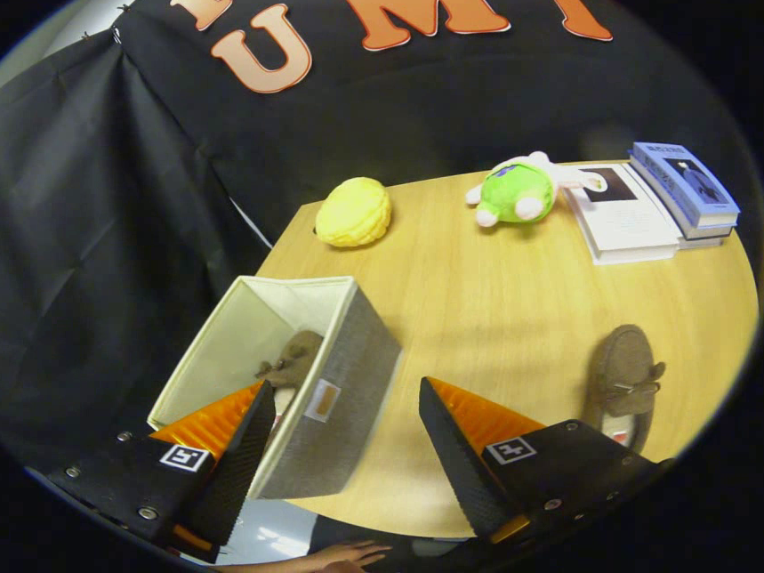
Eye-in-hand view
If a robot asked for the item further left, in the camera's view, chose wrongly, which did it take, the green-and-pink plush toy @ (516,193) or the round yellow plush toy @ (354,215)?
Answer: the green-and-pink plush toy
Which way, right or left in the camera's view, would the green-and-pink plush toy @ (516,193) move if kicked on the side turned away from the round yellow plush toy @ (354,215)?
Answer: left
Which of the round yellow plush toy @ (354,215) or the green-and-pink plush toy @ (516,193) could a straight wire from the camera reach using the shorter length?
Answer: the green-and-pink plush toy
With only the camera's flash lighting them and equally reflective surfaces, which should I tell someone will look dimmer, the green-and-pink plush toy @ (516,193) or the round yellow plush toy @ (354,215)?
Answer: the round yellow plush toy
